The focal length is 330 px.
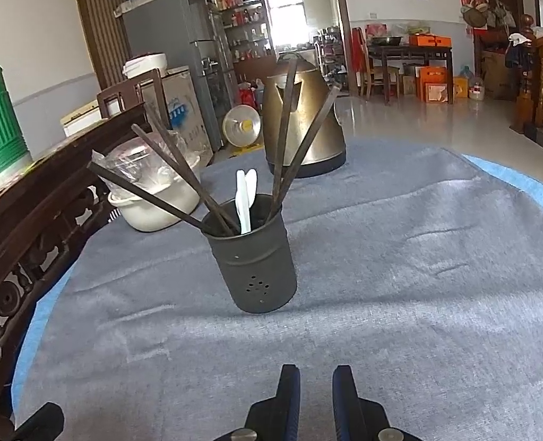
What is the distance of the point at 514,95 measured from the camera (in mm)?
3318

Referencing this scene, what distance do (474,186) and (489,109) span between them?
3703 millimetres

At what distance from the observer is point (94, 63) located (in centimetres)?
208.8

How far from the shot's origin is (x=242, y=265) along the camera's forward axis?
1.057ft

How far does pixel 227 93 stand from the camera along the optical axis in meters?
3.400

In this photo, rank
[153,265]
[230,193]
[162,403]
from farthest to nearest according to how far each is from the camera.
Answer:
[230,193] → [153,265] → [162,403]

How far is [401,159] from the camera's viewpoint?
634mm

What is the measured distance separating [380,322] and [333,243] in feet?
0.493

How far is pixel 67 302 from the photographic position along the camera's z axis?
1.537ft

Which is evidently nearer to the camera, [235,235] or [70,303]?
[235,235]

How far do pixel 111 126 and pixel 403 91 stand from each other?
155.89 inches

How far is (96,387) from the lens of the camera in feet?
1.009

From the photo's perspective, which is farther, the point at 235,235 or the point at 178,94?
the point at 178,94

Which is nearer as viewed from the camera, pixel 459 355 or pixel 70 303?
pixel 459 355

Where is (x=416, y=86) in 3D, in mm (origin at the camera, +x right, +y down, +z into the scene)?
(1758, -1822, 3671)

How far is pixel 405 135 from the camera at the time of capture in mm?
2525

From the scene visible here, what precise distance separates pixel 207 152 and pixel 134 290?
2386 mm

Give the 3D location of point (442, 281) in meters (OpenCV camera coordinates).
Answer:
(0.193, 0.063, 0.328)

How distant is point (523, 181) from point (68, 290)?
32.78 inches

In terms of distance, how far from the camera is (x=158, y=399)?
0.281 m

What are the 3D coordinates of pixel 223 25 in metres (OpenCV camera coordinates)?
(-0.678, -2.549, 3.655)

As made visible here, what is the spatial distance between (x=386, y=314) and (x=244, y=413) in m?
0.172

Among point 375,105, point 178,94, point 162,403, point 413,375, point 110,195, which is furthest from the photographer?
point 375,105
